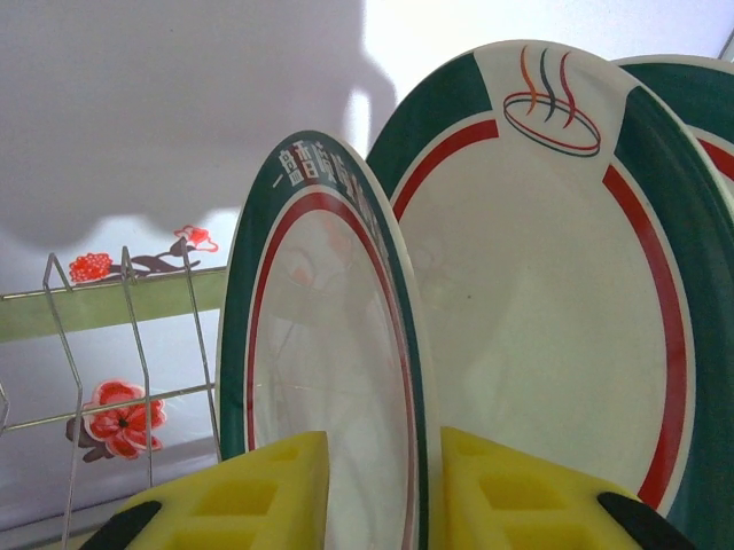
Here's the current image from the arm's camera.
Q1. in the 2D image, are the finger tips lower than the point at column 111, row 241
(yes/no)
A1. Yes

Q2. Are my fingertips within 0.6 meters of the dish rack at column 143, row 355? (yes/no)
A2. Yes

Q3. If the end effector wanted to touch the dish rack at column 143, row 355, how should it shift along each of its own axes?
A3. 0.198 meters left, then 0.152 meters down, then 0.251 meters forward

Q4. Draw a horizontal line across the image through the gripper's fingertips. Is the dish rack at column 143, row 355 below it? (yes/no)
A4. No

